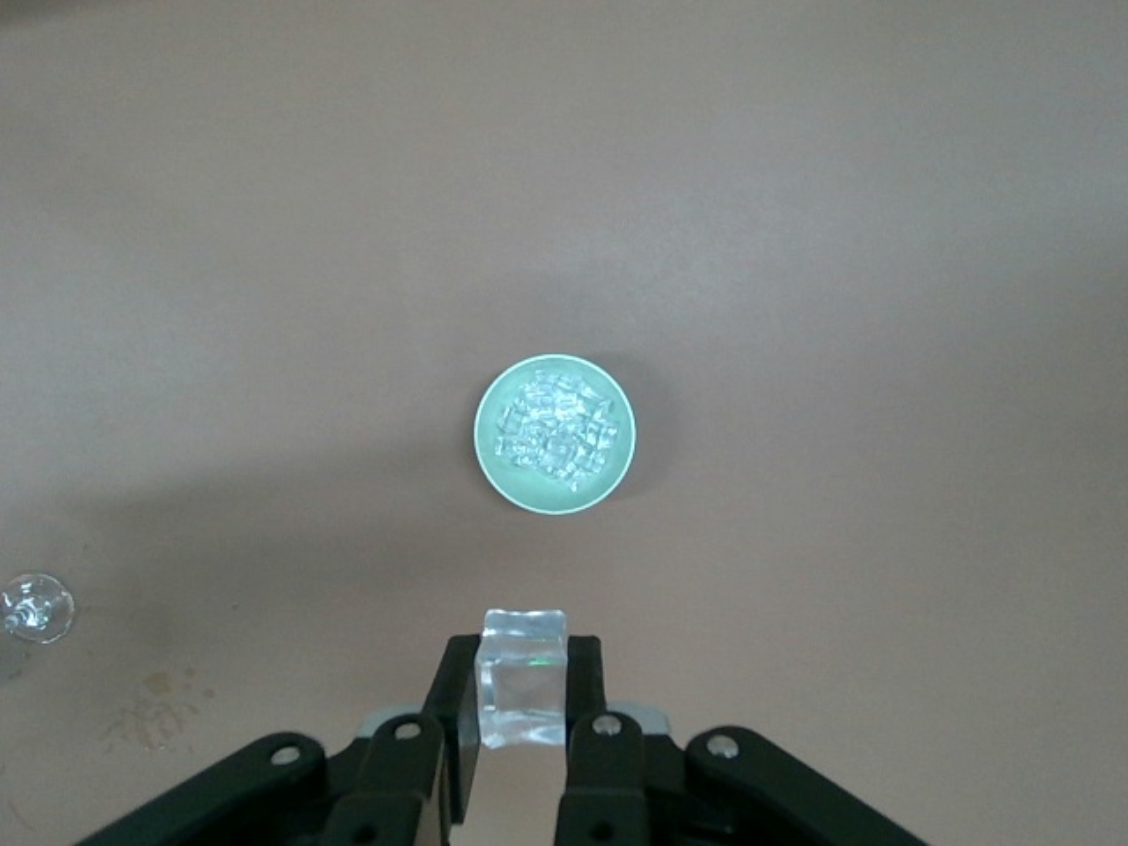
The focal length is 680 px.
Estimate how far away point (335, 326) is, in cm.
61.0
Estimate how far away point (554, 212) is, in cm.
59.4
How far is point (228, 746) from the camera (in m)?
0.663
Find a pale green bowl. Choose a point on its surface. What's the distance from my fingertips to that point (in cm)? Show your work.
Where the fingertips would meet: at (523, 674), depth: about 16.4 cm
Pale green bowl: at (522, 485), depth: about 59.5 cm
Forward = object depth - fingertip depth = 59.5 - 16.4 = 43.1 cm
Right of the fingertips: about -2.9 cm
Down from the fingertips: about -0.8 cm
Distance = sqrt(forward^2 + right^2 + down^2) = sqrt(43.1^2 + (-2.9)^2 + (-0.8)^2) = 43.2 cm
